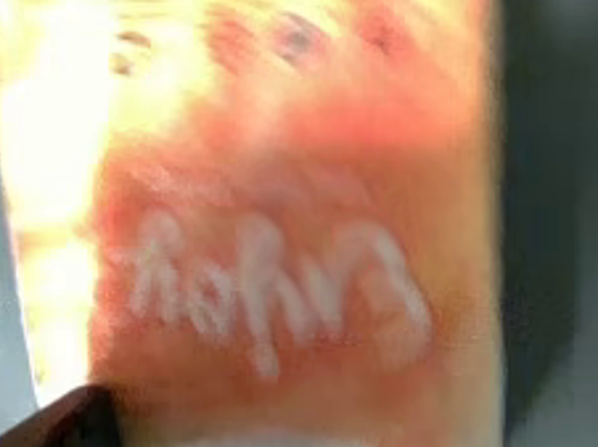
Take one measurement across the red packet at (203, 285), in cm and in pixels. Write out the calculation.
Physical span ~ 5.1 cm
Edge pixels: (18, 294), (497, 271)
Span in pixels = sqrt((497 - 18)**2 + (294 - 271)**2) = 480 px
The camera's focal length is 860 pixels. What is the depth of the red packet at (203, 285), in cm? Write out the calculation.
Distance from the camera = focal length * physical span / span in pixels = 860 * 5.1 / 480 = 9.1 cm
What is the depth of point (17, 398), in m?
0.12
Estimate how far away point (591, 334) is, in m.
0.12
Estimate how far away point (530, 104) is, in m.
0.12
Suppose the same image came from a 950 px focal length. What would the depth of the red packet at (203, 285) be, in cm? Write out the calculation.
Distance from the camera = focal length * physical span / span in pixels = 950 * 5.1 / 480 = 10.1 cm
